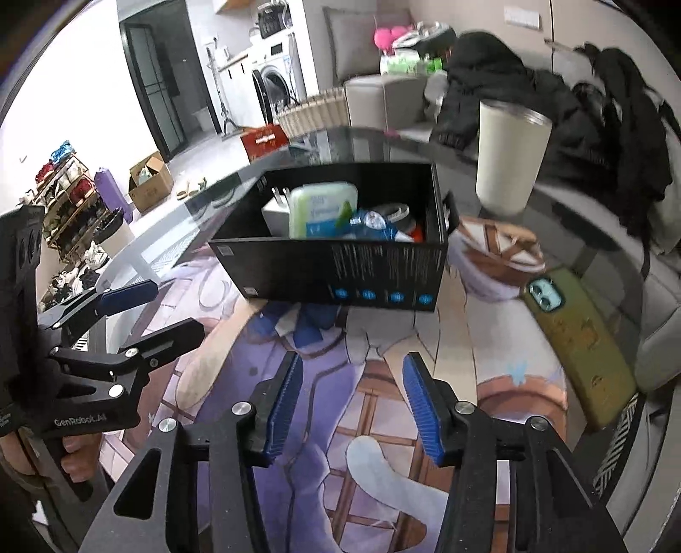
**Question:** The spot at pixel 219,146 — depth (cm)?
**Answer:** 208.3 cm

**Question:** What is the distance between the spot at pixel 138,327 and the spot at pixel 471,111, measured point to point (cm)?
**Answer:** 87.0 cm

**Question:** Which one is less deep in the scene, the spot at pixel 138,327 or the spot at pixel 471,111?
**Answer:** the spot at pixel 138,327

**Question:** delta depth the spot at pixel 338,141 vs the spot at pixel 482,240 (cm)?
**Answer:** 26.0 cm

**Question:** Is the distance from the camera to the spot at pixel 310,208 smaller than the distance from the camera to the spot at pixel 488,191?
**Answer:** yes

**Question:** I'm wondering how far the spot at pixel 338,141 is from the spot at pixel 219,146. Give it in cm.
**Answer:** 237.0 cm

**Question:** What's the length of the vector from the spot at pixel 310,208 to the spot at pixel 482,240 (cm)?
**Answer:** 17.4 cm

